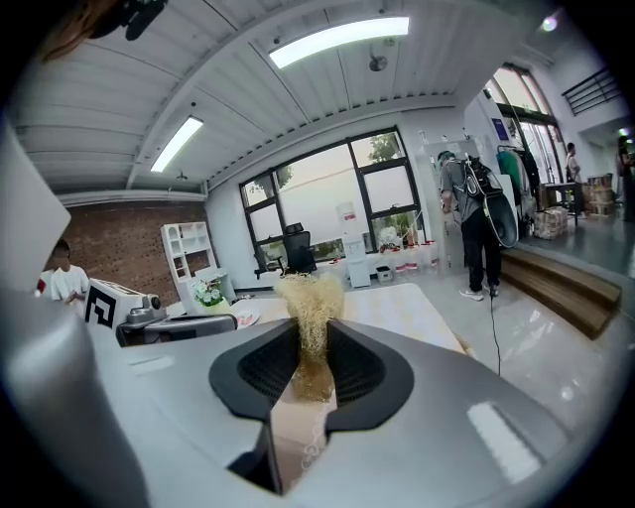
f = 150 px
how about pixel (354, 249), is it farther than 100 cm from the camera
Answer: Yep
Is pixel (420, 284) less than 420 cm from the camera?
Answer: Yep
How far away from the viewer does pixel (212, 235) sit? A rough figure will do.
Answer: About 342 cm from the camera.
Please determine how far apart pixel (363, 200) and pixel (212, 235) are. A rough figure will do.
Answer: Approximately 366 cm.
